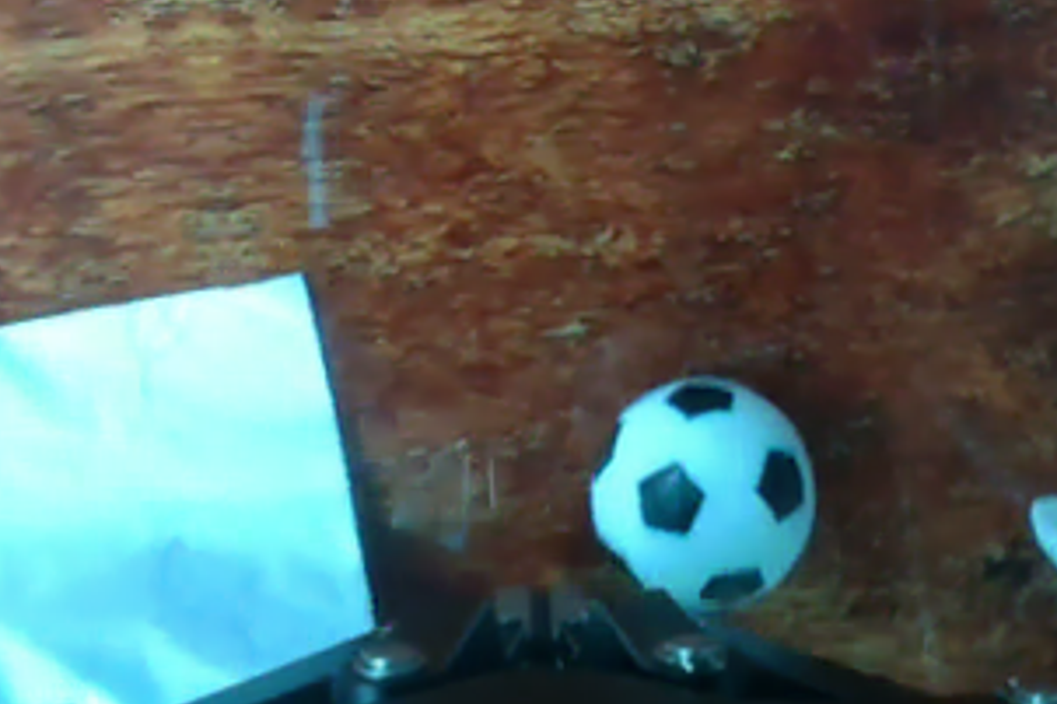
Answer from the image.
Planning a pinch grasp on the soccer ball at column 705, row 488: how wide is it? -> 35 millimeters wide.
